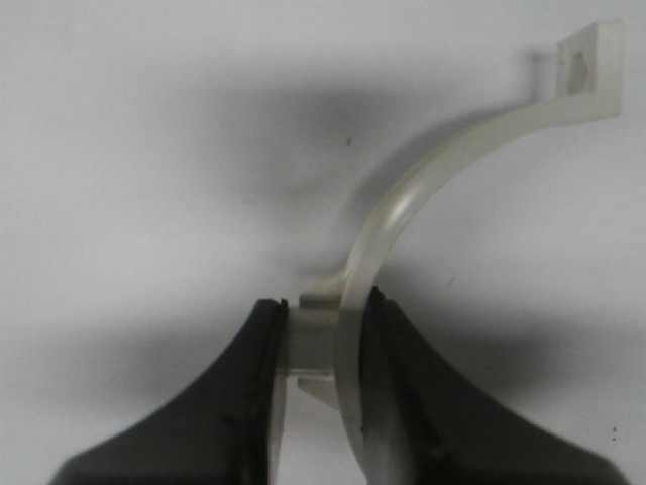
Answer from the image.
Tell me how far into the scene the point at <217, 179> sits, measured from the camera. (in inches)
Looks like 5.7 in.
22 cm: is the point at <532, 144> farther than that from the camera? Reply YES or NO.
NO
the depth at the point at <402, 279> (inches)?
I'd say 6.0 in.
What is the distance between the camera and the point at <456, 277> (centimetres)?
Approximately 15.4 cm.
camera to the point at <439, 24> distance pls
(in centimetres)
It's 14.3 cm away.
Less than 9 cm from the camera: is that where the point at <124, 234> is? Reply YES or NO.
NO
